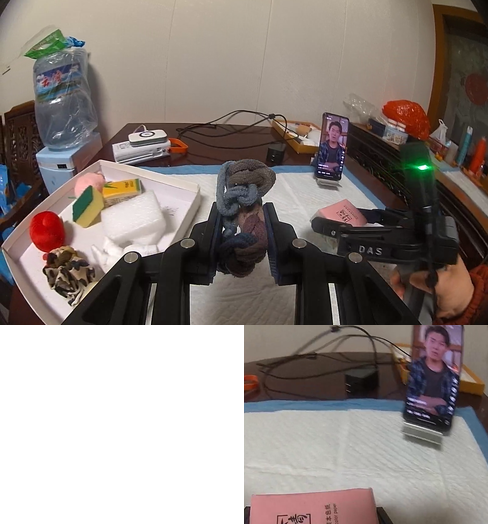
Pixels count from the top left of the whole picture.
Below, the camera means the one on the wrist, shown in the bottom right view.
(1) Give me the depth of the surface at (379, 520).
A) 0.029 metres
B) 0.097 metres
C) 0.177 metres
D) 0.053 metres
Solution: B
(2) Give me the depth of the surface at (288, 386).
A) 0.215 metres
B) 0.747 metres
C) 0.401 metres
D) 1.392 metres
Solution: C
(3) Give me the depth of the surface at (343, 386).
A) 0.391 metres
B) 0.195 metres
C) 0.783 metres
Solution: A
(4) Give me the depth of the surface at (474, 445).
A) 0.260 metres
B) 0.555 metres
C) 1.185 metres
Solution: A
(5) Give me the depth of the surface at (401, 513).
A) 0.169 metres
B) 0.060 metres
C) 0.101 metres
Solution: A
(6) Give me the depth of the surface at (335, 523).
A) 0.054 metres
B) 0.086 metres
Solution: B
